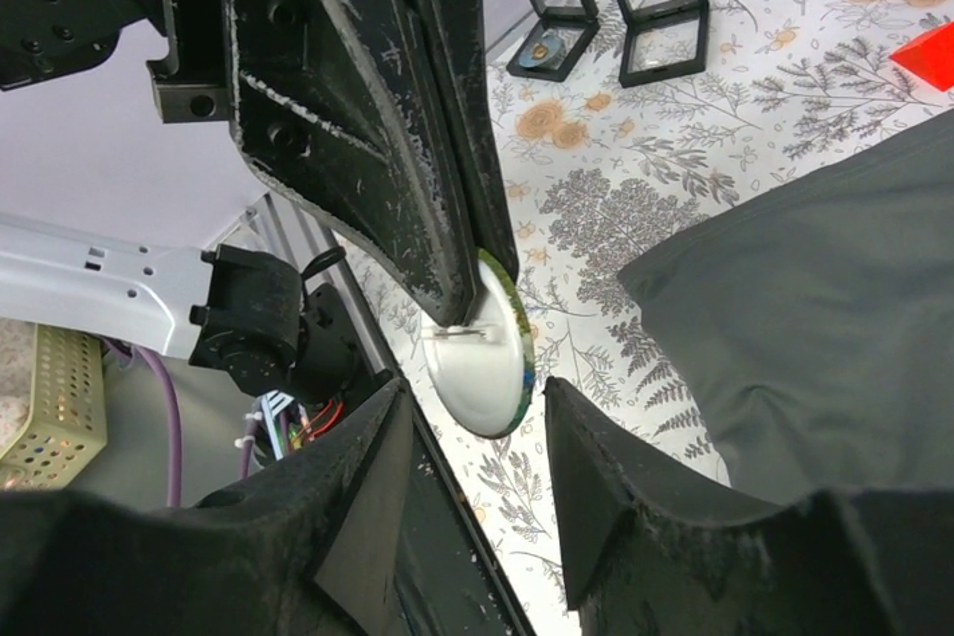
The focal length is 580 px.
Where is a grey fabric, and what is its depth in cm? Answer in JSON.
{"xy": [840, 303], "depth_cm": 31.9}
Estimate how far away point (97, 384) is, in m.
0.67
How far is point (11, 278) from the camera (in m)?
0.33
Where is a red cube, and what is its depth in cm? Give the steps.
Location: (938, 58)
Edge pixels: (923, 35), (951, 87)
Apparent size = sqrt((951 - 923)**2 + (87 - 35)**2) = 59 px
Physical size ~ 3.9 cm
Distance from the camera = focal length * physical size / apparent size = 580 * 3.9 / 59 = 38.3 cm
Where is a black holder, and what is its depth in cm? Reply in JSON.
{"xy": [556, 18], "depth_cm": 56.7}
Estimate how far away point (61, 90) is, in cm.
53.8
